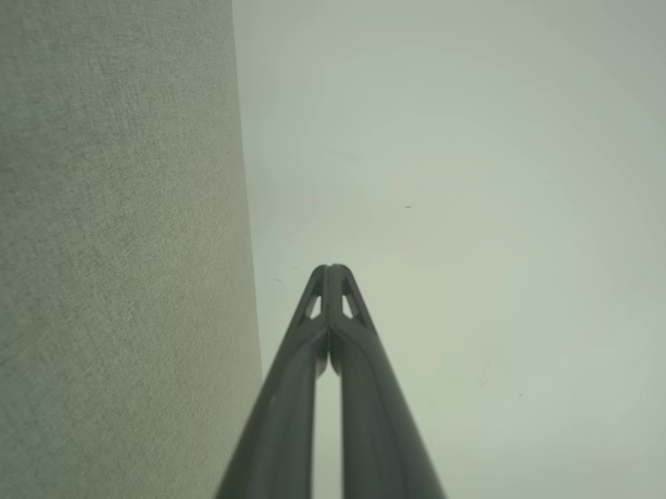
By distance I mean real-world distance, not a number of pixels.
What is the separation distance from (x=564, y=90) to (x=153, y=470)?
636mm

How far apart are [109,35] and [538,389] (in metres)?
0.92

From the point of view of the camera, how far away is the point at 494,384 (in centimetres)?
76.9

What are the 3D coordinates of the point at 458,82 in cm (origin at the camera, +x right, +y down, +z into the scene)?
(18.2, -24.4, 48.7)

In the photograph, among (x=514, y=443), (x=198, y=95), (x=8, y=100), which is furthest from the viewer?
(x=514, y=443)

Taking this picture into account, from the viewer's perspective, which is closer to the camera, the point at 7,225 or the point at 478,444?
the point at 7,225

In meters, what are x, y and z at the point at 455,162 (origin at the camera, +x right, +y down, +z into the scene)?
(0.195, -0.140, 0.543)

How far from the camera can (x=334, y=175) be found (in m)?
0.57

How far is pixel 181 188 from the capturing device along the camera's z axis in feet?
0.64

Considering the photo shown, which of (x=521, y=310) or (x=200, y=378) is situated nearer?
(x=200, y=378)

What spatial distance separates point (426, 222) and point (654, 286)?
1.421ft

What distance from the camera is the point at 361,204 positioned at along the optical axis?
0.59 m

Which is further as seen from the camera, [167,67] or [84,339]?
[167,67]

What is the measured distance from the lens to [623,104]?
0.47 metres

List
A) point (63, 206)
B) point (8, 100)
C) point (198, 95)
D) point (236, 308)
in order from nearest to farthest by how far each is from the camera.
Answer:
point (8, 100) < point (63, 206) < point (198, 95) < point (236, 308)

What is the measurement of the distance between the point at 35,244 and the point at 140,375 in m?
0.10

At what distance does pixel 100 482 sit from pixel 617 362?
884 mm

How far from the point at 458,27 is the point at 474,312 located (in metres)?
0.50

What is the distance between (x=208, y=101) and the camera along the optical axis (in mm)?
217

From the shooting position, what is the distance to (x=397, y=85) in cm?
49.5

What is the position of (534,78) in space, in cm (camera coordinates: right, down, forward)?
(28.8, -24.5, 47.4)

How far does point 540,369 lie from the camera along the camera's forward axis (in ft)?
2.40

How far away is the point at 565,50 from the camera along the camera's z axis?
0.45 meters
